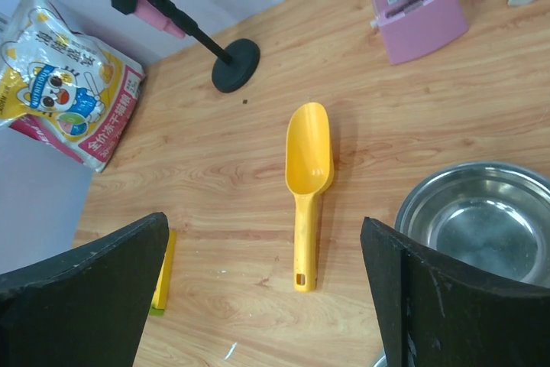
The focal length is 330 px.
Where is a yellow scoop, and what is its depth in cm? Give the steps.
Position in the image: (307, 176)
Opposite edges: (309, 102), (309, 291)
Size in pixels = 291 − 102 = 189 px
Real size ≈ 22.8 cm
Depth = focal length × real size ÷ size in pixels = 330 × 22.8 ÷ 189 = 39.8 cm
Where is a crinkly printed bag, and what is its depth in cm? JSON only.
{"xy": [55, 84], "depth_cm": 66.7}
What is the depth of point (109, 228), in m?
0.706
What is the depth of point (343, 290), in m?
0.367
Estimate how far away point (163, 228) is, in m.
0.144
